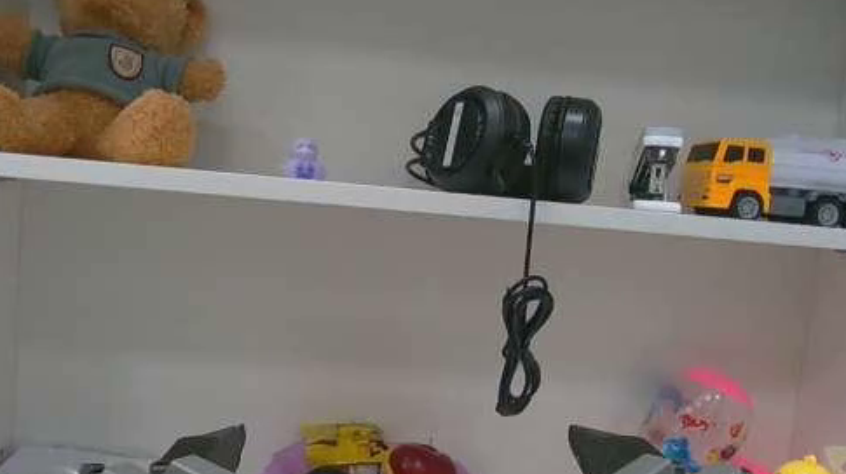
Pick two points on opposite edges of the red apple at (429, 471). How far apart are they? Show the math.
Actual size ~ 6.3 cm
Edge pixels: (395, 471), (456, 471)
Size in pixels = 456 - 395 = 61 px
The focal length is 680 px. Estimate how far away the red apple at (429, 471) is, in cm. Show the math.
Distance = focal length * actual size / size in pixels = 680 * 6.3 / 61 = 70.2 cm
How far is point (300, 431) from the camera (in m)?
0.80
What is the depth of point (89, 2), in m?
0.64
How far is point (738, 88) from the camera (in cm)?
82.2
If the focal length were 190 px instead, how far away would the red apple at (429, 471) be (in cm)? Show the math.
Distance = focal length * actual size / size in pixels = 190 * 6.3 / 61 = 19.6 cm
